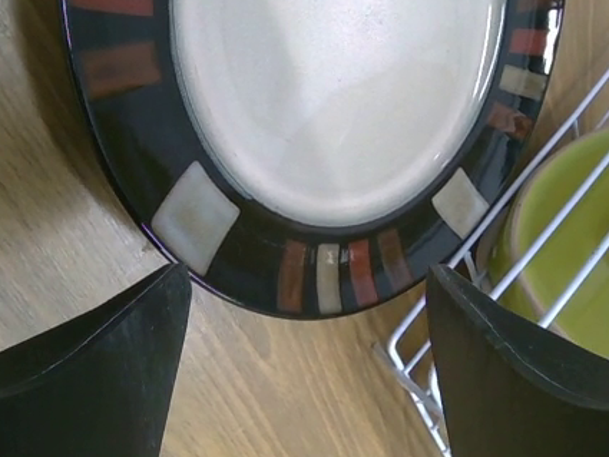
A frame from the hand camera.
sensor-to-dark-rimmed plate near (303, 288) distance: 20.6 cm
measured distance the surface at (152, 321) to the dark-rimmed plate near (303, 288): 8.9 cm
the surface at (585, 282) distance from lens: 23.2 cm
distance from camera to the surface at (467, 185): 25.7 cm
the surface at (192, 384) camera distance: 21.9 cm
